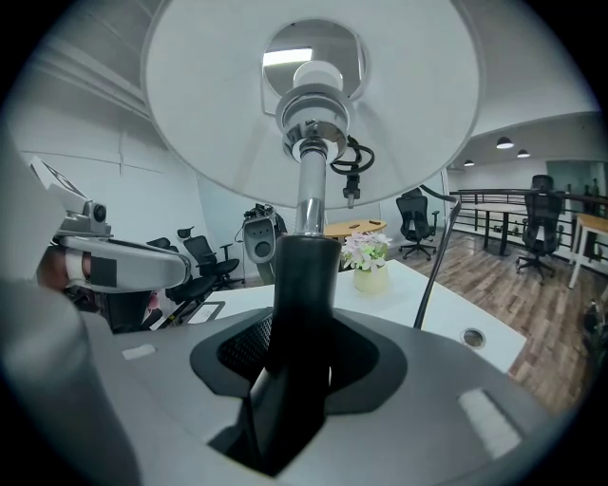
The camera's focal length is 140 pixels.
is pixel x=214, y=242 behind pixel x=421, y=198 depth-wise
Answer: Yes
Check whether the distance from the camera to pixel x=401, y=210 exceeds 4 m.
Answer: No
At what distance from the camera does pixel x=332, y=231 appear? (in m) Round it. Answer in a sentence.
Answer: Its depth is about 1.7 m.
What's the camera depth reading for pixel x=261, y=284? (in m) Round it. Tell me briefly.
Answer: 2.1 m from the camera.
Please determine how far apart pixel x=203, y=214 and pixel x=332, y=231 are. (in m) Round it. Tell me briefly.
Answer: Straight line: 2.2 m.
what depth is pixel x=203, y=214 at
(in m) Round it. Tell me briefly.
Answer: Somewhere near 2.3 m.
